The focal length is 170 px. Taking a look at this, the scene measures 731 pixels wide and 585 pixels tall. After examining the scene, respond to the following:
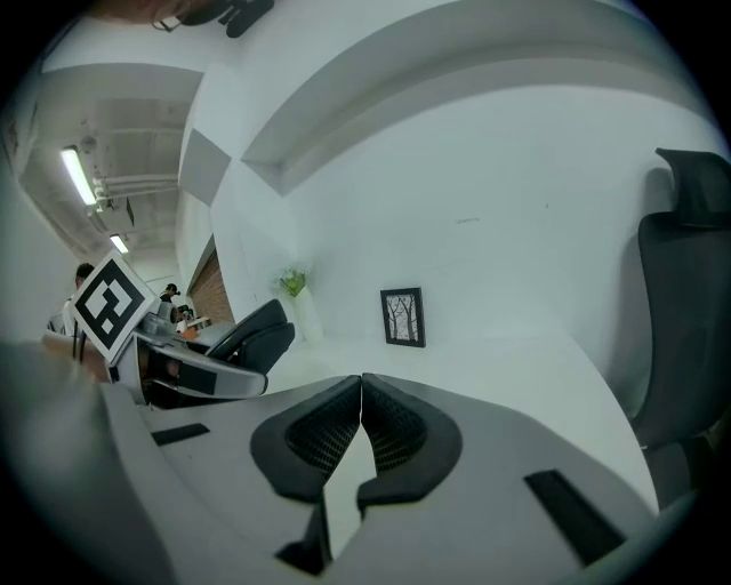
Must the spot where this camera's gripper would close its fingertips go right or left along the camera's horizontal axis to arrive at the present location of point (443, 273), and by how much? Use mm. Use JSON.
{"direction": "right", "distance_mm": 187}

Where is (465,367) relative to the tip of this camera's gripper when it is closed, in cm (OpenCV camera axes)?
(20.4, 10.4, 18.9)

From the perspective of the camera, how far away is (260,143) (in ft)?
1.375

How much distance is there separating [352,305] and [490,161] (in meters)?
0.517

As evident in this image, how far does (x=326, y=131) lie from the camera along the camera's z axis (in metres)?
0.432

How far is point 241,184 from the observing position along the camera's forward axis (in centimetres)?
46.7

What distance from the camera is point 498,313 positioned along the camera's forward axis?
0.330 meters

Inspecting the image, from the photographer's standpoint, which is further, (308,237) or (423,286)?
(308,237)

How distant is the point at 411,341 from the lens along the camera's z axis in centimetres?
42.6

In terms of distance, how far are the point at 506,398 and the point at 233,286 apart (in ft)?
2.898

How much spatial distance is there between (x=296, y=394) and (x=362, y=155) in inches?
20.79

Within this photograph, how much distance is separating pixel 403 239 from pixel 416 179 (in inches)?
5.72

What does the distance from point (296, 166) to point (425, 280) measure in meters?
0.595

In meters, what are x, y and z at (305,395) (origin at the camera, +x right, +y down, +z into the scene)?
(-0.028, 0.050, 0.070)

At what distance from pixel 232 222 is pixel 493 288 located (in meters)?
0.798

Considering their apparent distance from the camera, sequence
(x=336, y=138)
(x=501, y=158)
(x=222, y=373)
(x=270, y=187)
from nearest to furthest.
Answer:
(x=222, y=373)
(x=501, y=158)
(x=336, y=138)
(x=270, y=187)

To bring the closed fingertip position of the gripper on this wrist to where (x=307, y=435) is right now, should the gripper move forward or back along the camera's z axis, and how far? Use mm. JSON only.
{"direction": "back", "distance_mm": 52}

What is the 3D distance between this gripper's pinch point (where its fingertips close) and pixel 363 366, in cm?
32.0

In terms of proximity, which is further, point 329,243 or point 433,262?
point 329,243

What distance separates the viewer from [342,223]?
0.489m

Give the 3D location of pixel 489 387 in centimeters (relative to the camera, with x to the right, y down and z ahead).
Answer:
(20.6, 16.8, 22.8)

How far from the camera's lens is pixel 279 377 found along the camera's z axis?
40.0 cm

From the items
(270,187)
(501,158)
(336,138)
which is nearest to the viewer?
(501,158)

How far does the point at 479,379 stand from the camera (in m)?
0.253

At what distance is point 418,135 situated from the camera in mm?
320

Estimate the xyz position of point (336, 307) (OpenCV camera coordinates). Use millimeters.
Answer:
(-100, 68, 575)

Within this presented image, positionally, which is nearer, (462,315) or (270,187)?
(462,315)
